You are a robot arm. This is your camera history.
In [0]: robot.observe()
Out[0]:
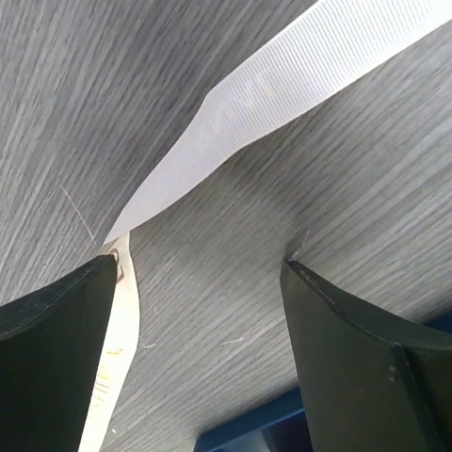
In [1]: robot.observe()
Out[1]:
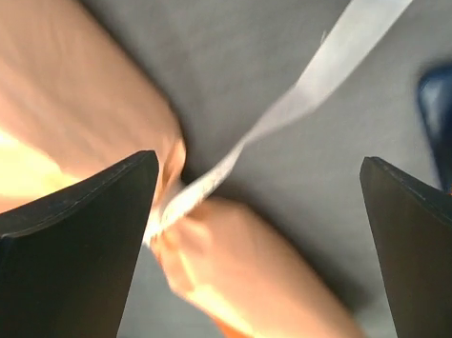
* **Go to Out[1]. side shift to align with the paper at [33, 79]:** 13.2 centimeters left
